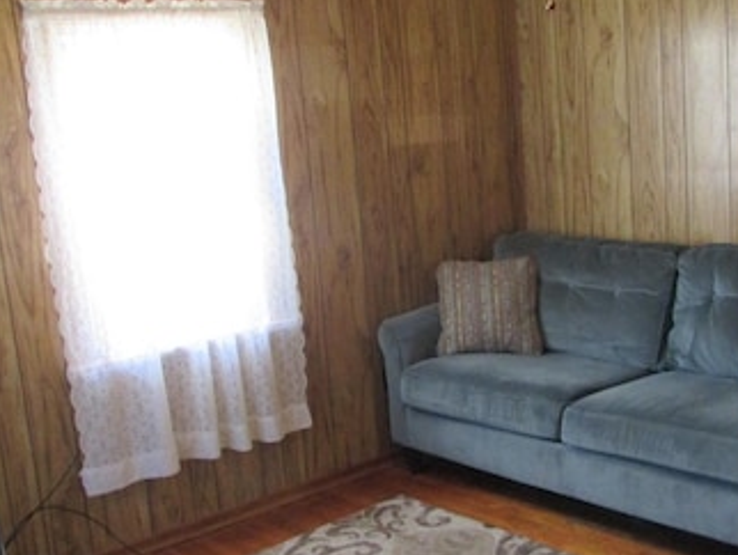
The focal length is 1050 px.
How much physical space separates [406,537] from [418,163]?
171 centimetres

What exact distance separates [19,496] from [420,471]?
66.1 inches

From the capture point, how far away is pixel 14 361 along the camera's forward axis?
3.71 m

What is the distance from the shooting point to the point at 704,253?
412 cm

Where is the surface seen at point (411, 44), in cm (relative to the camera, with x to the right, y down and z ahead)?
(19, -102, 470)

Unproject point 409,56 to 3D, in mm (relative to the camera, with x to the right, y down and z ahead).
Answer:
(181, -974, 4695)

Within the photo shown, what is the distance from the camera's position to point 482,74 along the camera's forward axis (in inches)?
195

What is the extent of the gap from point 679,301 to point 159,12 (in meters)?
2.26

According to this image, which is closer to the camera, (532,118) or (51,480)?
(51,480)

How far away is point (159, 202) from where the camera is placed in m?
3.91

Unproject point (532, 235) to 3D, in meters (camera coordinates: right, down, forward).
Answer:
(0.76, -0.19, 4.83)

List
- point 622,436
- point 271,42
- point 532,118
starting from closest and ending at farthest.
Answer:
point 622,436, point 271,42, point 532,118

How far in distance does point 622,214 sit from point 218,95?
6.05 ft

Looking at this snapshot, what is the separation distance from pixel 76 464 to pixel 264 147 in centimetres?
139

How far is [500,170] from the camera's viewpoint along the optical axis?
507 centimetres

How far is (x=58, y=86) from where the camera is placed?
370cm

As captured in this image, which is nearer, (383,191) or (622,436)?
(622,436)

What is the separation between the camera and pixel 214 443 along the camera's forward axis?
4.10 m

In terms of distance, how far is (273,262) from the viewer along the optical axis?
4.26 meters

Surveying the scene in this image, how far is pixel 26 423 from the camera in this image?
3.75m

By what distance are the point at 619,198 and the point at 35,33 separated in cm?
249

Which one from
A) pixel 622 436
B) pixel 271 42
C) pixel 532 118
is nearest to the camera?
pixel 622 436
